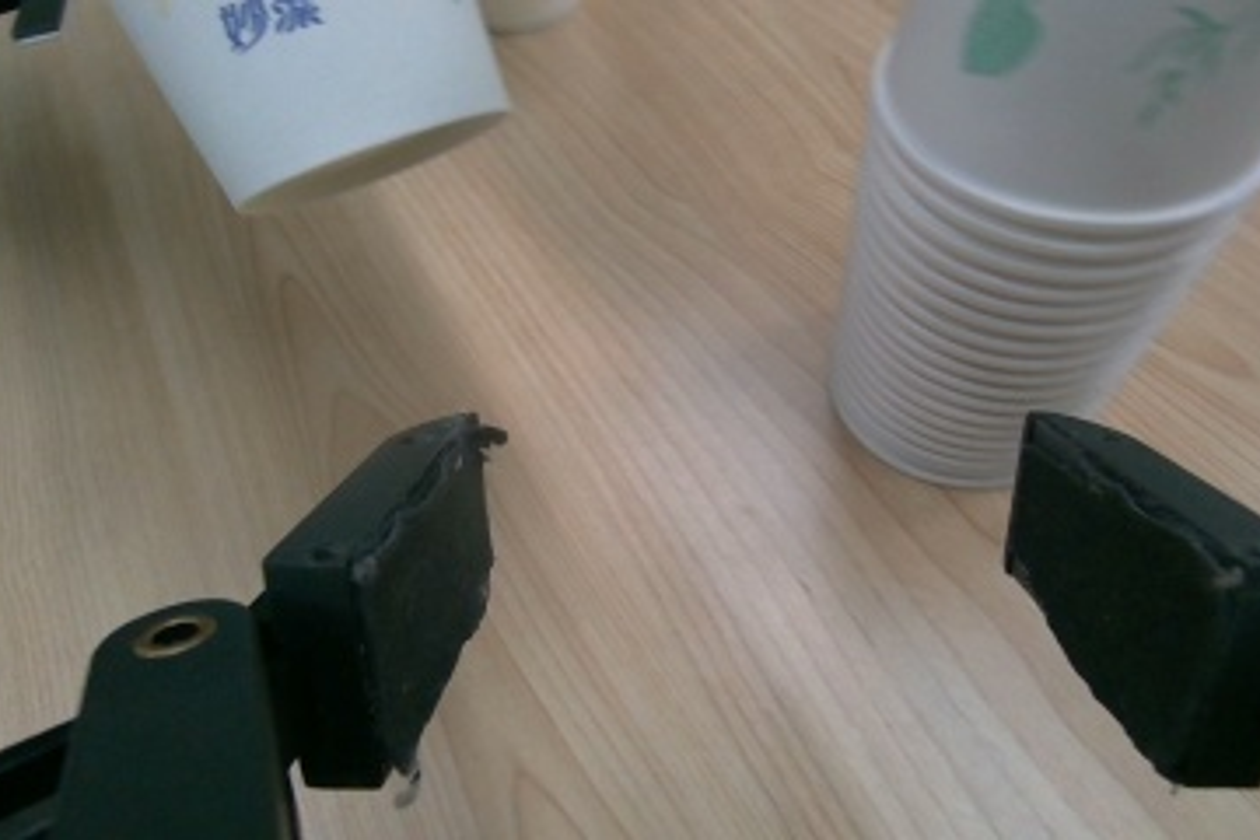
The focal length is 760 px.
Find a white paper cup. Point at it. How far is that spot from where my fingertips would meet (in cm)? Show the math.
Where the fingertips would meet: pixel (748, 463), depth ≈ 11.2 cm
White paper cup: pixel (327, 92), depth ≈ 11.6 cm
Forward = object depth - fingertip depth = 11.6 - 11.2 = 0.4 cm
Right of the fingertips ≈ -6.4 cm
Down from the fingertips ≈ -5.7 cm
Distance = √(forward² + right² + down²) = √(0.4² + (-6.4)² + (-5.7)²) = 8.6 cm
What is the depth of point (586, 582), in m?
0.20
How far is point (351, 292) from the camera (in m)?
0.26
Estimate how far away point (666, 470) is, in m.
0.21
